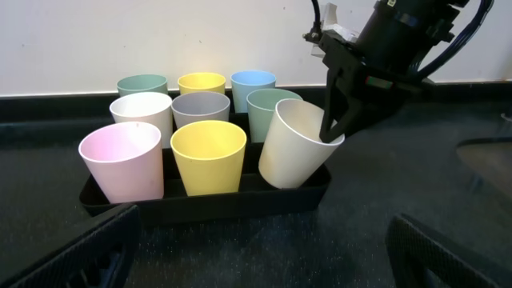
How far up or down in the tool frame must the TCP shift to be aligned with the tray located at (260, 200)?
4.0 in down.
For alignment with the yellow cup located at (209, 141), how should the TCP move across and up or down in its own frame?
2.4 in left; 2.1 in down.
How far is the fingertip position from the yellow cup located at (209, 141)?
~8.2 in.
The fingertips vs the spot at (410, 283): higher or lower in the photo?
Higher.
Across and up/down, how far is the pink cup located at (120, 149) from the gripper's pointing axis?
6.0 in left; 2.1 in down.
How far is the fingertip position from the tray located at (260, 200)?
~7.1 in.
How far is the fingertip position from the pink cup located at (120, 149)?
~9.1 in.
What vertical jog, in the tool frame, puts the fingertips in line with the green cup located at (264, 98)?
1.4 in down.
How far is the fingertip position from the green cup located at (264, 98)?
~11.7 in.
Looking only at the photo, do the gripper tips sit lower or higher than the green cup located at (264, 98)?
Lower.
